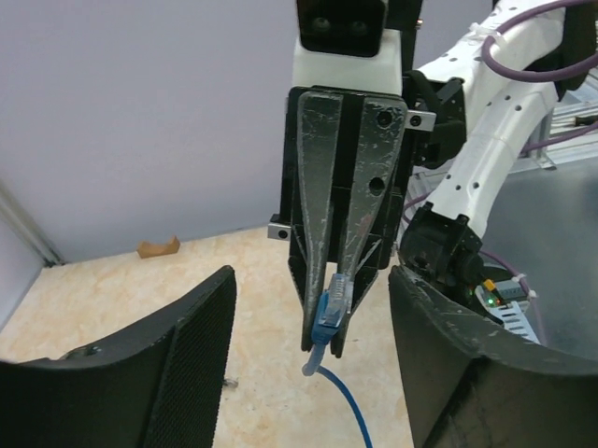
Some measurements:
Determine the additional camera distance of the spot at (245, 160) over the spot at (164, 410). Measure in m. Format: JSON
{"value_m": 0.676}
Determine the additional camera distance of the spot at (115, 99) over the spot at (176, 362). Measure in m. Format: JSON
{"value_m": 0.599}
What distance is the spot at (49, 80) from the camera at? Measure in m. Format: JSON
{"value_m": 0.661}
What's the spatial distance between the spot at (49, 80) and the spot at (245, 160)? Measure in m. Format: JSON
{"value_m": 0.338}
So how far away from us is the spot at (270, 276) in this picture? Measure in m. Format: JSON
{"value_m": 0.671}
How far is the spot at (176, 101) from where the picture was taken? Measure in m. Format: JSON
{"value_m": 0.683}
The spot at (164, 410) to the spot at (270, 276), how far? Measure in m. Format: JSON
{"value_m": 0.598}
